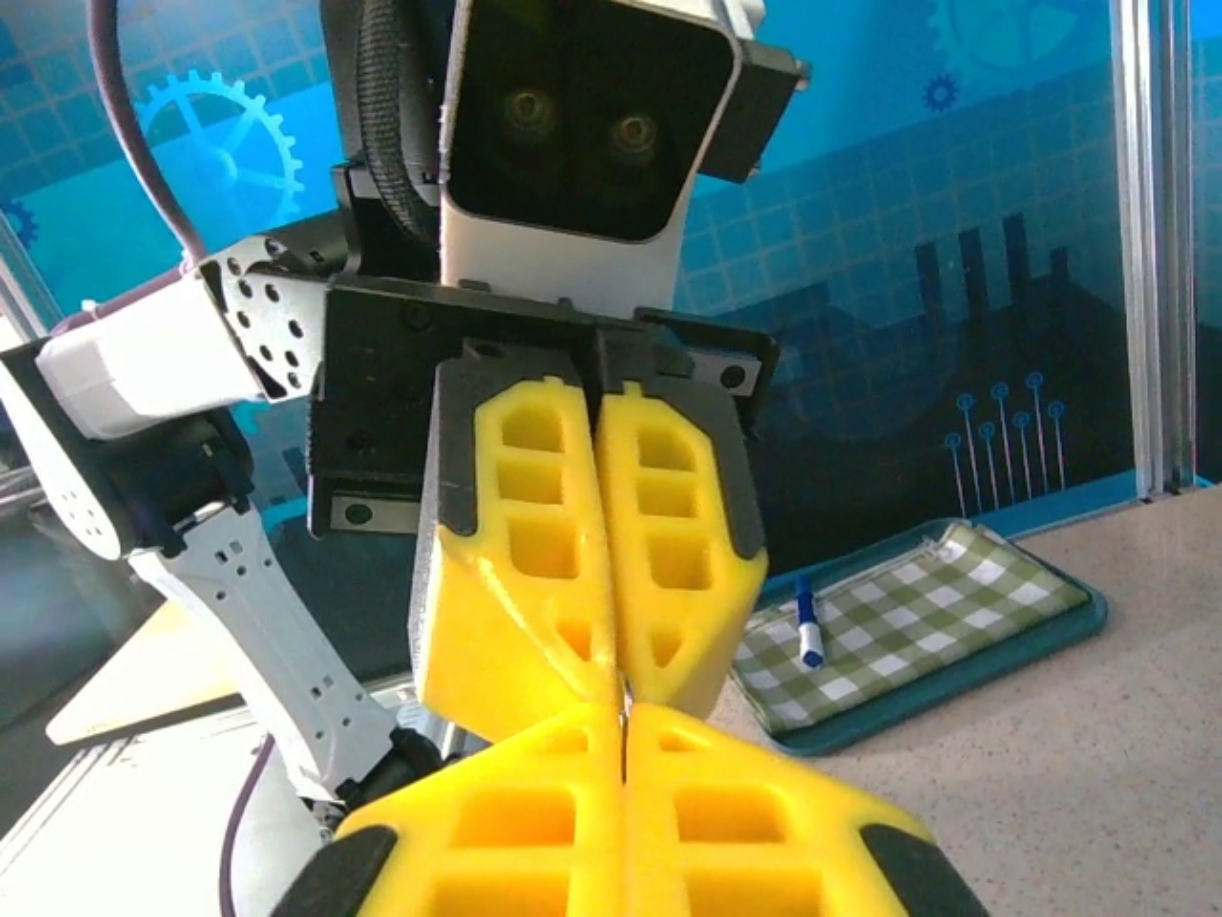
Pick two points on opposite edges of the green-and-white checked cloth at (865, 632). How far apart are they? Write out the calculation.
Physical size: about 29.4 cm
Endpoints: (743, 688), (1030, 558)
Size in pixels = sqrt((1030 - 743)^2 + (688 - 558)^2) = 315 px
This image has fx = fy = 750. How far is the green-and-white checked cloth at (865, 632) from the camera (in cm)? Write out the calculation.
Depth = focal length * physical size / size in pixels = 750 * 29.4 / 315 = 70.0 cm
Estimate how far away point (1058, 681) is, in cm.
57.4
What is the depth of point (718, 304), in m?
0.724
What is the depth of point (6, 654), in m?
2.788
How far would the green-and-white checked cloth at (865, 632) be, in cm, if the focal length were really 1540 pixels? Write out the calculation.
Depth = focal length * physical size / size in pixels = 1540 * 29.4 / 315 = 143.7 cm
